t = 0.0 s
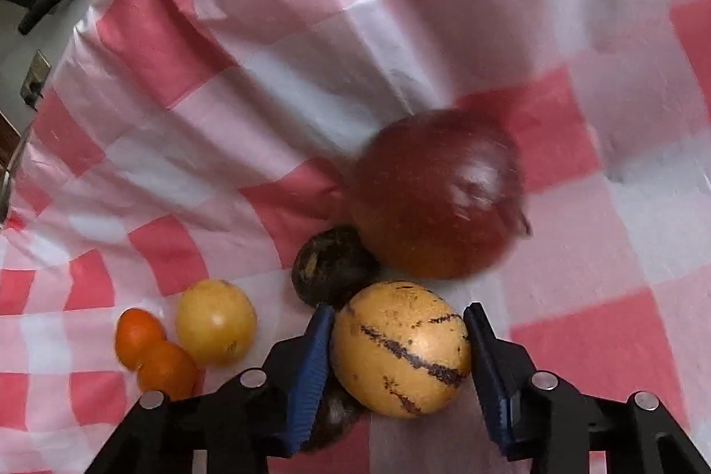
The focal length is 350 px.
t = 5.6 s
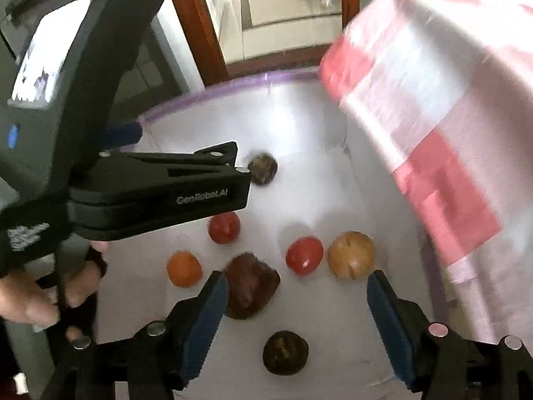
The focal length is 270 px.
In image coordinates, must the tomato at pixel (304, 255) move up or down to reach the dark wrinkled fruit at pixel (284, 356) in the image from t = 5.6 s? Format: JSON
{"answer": "down"}
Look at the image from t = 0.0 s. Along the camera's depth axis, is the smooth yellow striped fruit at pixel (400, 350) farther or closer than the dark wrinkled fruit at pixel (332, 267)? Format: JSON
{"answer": "closer"}
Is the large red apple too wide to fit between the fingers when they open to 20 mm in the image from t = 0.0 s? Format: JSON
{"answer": true}
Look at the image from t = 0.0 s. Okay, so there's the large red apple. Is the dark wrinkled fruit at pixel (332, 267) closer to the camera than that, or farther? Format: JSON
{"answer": "farther"}
